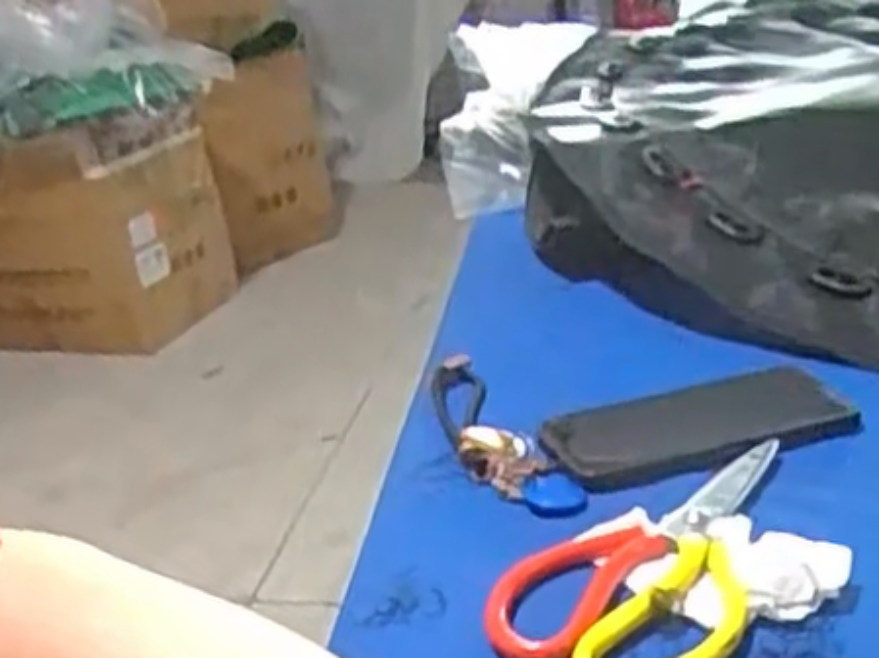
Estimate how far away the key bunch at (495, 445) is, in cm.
71.4
